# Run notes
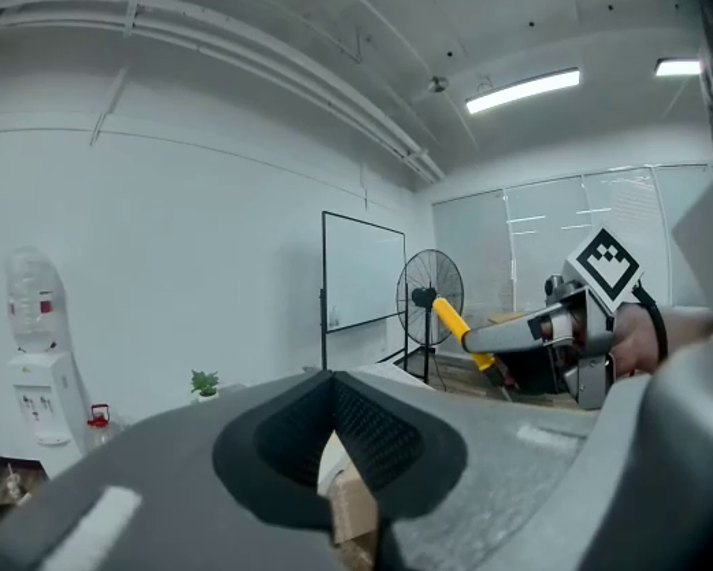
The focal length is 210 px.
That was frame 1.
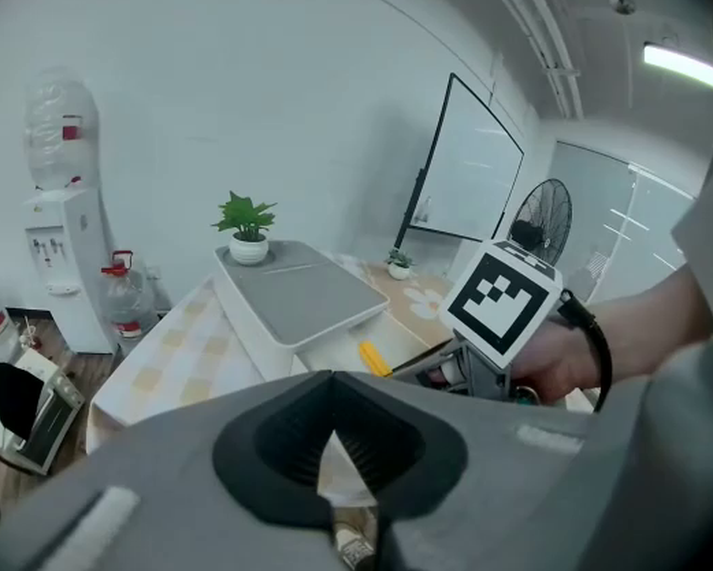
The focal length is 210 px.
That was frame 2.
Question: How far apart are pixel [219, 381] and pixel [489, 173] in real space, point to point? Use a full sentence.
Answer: The real-world distance between pixel [219, 381] and pixel [489, 173] is approximately 68.1 inches.

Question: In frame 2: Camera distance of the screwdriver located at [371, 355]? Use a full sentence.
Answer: The scene depth at the screwdriver located at [371, 355] is 10.0 inches.

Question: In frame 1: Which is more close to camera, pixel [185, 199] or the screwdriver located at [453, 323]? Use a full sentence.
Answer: Of the screwdriver located at [453, 323] and pixel [185, 199], the one nearer the lens is the screwdriver located at [453, 323].

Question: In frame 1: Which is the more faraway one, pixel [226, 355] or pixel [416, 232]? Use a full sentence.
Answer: Looking at pixel [226, 355] and pixel [416, 232], the one further back is pixel [416, 232].

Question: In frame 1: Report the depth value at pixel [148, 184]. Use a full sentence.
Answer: The z-distance from the camera to pixel [148, 184] is 29.4 inches.

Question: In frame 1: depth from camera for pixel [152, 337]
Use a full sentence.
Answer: The camera is separated from pixel [152, 337] by 32.0 inches.

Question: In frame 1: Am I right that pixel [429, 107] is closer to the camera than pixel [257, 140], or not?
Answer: No.

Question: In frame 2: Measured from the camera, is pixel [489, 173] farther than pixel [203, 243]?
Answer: Yes.

